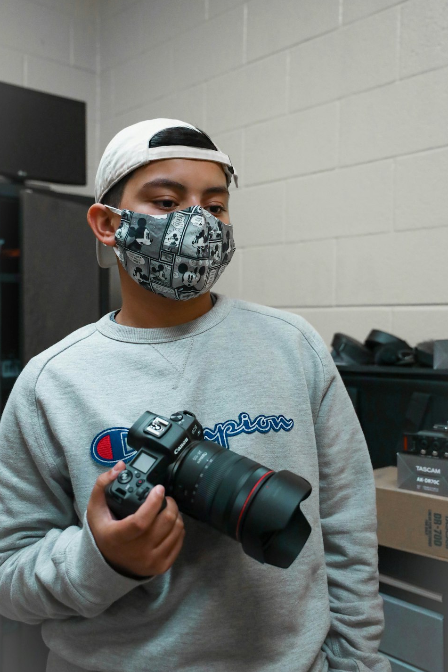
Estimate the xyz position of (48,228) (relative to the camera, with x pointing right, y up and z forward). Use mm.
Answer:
(-627, 383, 2020)

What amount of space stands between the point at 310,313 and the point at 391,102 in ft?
2.28

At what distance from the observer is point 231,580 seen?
78 centimetres

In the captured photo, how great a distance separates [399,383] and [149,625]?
86 centimetres

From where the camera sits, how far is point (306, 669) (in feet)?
2.57

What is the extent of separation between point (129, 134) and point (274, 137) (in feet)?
4.16

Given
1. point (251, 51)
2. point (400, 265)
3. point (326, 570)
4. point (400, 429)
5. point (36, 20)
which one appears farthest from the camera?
point (36, 20)

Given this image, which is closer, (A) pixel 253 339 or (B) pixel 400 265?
(A) pixel 253 339

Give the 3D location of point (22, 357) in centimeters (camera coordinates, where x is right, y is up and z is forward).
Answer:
(-69, -8, 193)

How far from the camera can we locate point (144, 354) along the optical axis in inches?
33.9

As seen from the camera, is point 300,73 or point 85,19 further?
point 85,19

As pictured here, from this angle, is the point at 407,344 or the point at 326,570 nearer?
the point at 326,570

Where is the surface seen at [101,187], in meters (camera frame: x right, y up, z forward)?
(-0.20, 0.25, 0.93)

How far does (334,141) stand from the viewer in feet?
6.08

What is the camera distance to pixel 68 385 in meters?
0.83

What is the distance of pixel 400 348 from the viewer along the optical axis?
4.91ft

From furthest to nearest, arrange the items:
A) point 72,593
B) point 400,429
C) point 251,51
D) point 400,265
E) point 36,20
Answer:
point 36,20 > point 251,51 > point 400,265 > point 400,429 > point 72,593

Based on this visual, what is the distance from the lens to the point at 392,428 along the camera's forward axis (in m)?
1.42

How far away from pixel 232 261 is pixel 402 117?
81cm

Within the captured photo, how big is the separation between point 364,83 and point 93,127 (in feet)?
4.97

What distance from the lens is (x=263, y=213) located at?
6.83 ft

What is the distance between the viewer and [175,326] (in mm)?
893

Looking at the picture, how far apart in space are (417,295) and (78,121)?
1539 millimetres
